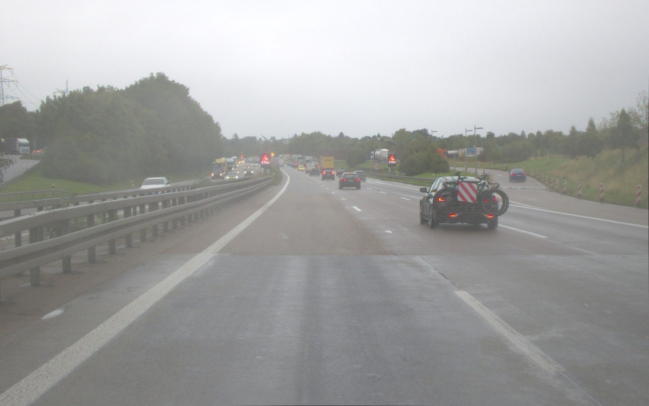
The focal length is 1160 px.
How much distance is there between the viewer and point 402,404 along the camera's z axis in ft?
24.2

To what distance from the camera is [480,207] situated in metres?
29.0

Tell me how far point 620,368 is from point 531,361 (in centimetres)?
71

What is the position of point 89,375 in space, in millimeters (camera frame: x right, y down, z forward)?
(-1726, 1294, 8571)

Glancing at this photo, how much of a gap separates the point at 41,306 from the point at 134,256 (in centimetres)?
630

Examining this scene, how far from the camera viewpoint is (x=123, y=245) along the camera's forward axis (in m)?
21.5

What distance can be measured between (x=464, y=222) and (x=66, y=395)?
864 inches

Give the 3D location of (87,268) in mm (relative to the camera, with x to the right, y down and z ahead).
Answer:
(-3553, 1044, 17492)

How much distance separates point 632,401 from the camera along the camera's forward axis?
24.5ft

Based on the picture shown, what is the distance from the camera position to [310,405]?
7.38 m

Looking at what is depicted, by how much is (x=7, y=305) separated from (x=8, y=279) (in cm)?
96

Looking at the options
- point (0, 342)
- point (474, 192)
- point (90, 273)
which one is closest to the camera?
point (0, 342)

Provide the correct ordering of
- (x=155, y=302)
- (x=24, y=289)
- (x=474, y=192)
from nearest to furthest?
(x=155, y=302) < (x=24, y=289) < (x=474, y=192)

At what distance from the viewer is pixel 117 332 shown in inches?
412

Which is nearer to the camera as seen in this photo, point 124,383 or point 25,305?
point 124,383

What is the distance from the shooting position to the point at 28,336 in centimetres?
1061

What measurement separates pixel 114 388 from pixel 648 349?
4367 mm

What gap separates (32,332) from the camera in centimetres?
1088

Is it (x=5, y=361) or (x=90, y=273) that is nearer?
(x=5, y=361)

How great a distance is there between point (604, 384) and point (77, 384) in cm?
370

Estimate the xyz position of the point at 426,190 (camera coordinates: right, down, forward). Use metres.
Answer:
(2.64, -0.20, 29.22)

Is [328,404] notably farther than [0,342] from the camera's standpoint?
No

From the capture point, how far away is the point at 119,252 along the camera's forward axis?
66.7ft
